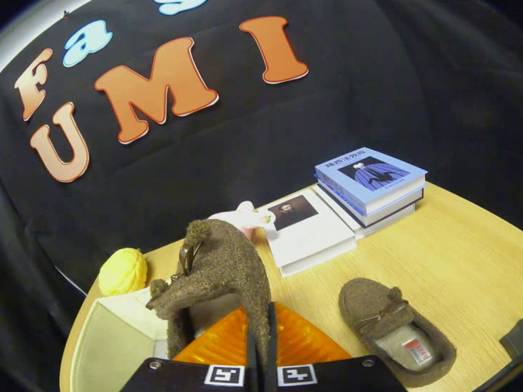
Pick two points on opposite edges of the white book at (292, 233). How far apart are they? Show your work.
Physical size: about 16.5 cm
Edges: (268, 244), (337, 216)
Apparent size = sqrt((337 - 268)^2 + (244 - 216)^2) = 74 px
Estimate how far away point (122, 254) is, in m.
0.566
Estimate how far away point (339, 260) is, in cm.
42.3
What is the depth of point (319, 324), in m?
0.311
